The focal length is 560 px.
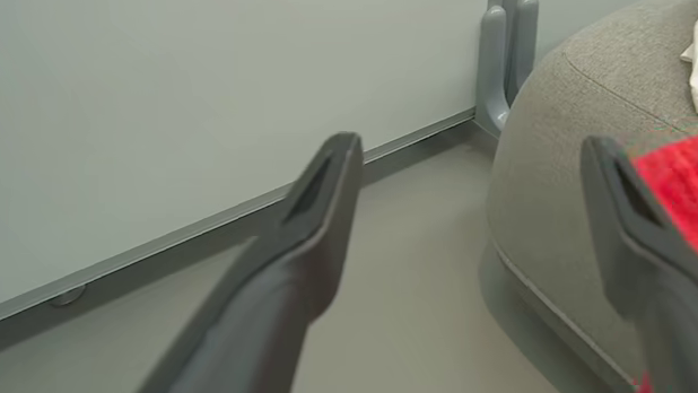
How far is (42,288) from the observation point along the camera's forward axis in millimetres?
611

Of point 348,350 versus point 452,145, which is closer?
point 348,350

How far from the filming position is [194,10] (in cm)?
51.2

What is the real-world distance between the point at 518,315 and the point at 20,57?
0.53 meters

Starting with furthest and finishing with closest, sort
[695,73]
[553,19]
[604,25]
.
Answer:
[553,19] > [604,25] > [695,73]

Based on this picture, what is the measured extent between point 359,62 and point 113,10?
26.0cm

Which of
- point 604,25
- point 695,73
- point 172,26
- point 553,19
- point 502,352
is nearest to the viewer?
point 695,73

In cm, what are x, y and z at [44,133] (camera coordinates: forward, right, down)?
(51.6, -25.5, -5.6)

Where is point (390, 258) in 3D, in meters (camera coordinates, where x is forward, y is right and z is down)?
(0.698, 0.054, 0.074)

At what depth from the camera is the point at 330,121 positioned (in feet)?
2.19

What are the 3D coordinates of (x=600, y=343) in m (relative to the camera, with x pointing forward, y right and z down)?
(0.451, 0.211, 0.125)

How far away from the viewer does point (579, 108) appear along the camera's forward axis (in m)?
0.40

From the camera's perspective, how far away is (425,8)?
63.9cm

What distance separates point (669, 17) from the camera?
41.4cm

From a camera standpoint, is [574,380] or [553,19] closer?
[574,380]

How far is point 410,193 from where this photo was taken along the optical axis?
776mm

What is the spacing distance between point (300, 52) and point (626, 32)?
0.33m

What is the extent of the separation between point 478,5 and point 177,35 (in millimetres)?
369

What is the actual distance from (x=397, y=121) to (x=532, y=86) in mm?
293

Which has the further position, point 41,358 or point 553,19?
point 553,19

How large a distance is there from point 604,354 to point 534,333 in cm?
15.3

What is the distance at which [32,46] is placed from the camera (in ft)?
1.54

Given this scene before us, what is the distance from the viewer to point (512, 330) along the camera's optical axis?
610 mm
